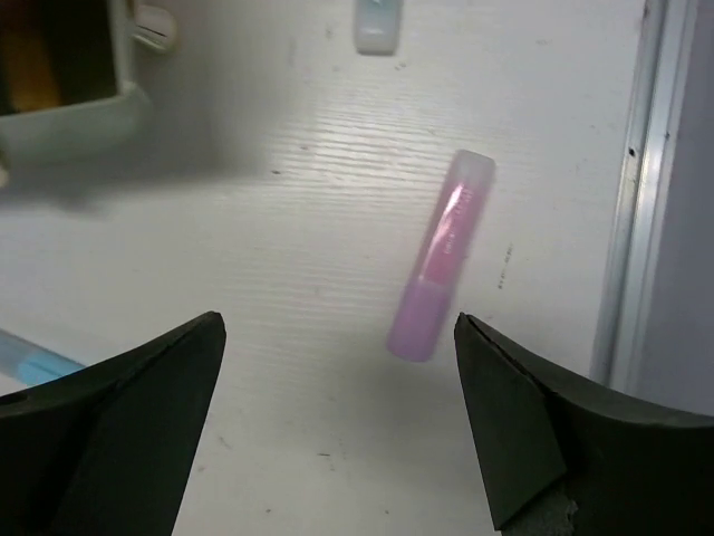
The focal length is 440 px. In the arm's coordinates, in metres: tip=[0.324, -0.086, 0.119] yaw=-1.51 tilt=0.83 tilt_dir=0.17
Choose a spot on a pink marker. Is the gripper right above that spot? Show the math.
Pink marker: at (437, 257)
Where the gripper would land: (368, 290)
Offset right in the image ≈ 0.038 m
Offset up in the image ≈ 0.021 m
Image right, in the arm's axes = (cos(yaw), sin(yaw)) = (cos(-1.51), sin(-1.51)) = (0.061, -0.998)
Image up, in the arm's axes = (-sin(yaw), cos(yaw)) = (0.998, 0.061)
Move = offset right × image right + offset up × image up = 0.038 × (0.061, -0.998) + 0.021 × (0.998, 0.061) = (0.023, -0.037) m
Goal = tip + move = (0.324, -0.086) + (0.023, -0.037) = (0.347, -0.123) m
Length of the move = √(0.023² + (-0.037)²) = 0.044 m
Lined up (within 0.02 m)? 0.044 ≥ 0.02, so no
